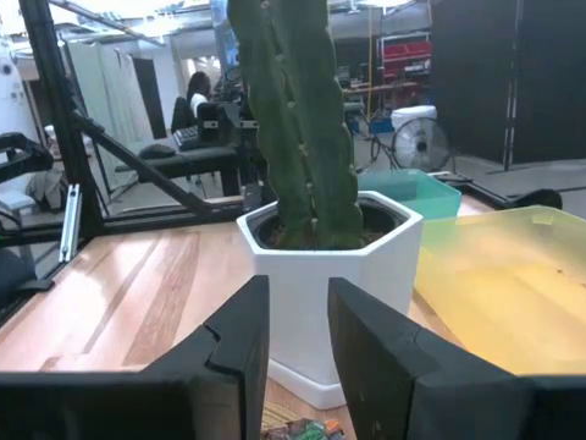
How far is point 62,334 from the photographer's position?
0.43 meters

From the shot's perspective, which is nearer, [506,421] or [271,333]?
[506,421]

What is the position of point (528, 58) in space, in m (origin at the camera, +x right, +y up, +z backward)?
(2.006, 1.388, -3.543)

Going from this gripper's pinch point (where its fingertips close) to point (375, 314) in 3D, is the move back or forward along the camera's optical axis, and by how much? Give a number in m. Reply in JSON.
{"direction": "back", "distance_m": 0.029}

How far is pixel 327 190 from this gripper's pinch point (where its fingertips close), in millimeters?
184

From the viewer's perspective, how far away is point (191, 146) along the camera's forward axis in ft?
4.07

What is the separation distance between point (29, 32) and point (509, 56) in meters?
3.93

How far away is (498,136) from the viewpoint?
152.08 inches

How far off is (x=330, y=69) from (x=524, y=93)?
4064 millimetres

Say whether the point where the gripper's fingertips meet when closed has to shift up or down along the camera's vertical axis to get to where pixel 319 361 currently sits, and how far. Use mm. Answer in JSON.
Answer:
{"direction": "down", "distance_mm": 86}

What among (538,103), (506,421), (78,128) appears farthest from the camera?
(538,103)

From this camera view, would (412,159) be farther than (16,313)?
Yes

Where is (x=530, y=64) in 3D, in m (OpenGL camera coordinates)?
(2.035, 1.341, -3.558)

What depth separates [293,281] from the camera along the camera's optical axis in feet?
0.88

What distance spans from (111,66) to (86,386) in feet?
16.38

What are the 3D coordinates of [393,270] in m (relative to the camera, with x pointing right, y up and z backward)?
(0.069, -0.035, -0.278)

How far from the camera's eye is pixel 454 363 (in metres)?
0.06

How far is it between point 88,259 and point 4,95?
3.90 m

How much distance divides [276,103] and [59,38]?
59.7cm

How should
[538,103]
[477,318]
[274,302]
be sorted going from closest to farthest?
[274,302] → [477,318] → [538,103]

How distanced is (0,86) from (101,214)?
379.0 centimetres

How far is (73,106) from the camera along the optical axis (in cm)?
66.2

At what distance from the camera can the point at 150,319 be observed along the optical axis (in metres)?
0.45

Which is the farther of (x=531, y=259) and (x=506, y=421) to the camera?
(x=531, y=259)

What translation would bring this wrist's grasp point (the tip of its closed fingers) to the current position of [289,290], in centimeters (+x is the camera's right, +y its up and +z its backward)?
(-0.4, -2.9, -16.5)

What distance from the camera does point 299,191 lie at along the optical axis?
0.965 feet

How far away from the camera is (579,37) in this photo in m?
3.45
